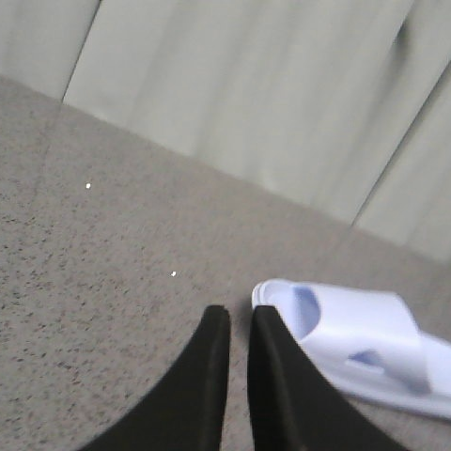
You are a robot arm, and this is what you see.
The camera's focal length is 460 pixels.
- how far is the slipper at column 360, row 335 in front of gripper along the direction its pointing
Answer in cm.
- 18cm
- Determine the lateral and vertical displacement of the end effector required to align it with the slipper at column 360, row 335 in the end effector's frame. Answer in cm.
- Right 9cm, down 13cm
